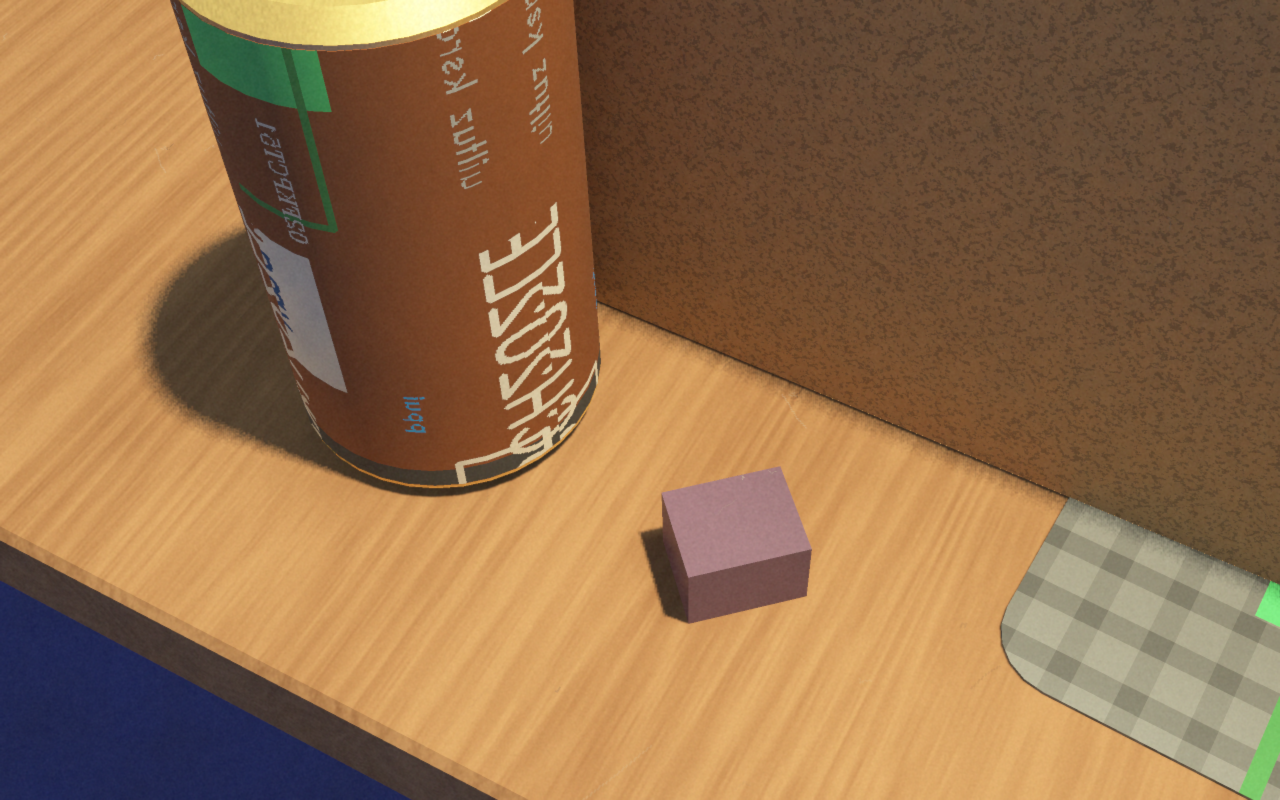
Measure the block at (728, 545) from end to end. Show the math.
Physical size ≈ 2.6 cm
Edge pixels: (669, 559), (803, 528)
Size in the image = √((803 - 669)² + (559 - 528)²) = 138 px
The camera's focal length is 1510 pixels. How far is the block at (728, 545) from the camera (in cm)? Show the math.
Depth = focal length × physical size / size in the image = 1510 × 2.6 / 138 = 28.4 cm
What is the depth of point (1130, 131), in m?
0.239
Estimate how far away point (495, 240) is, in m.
0.263
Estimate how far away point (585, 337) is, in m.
0.308
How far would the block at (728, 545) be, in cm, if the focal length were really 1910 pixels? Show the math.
Depth = focal length × physical size / size in the image = 1910 × 2.6 / 138 = 36.0 cm
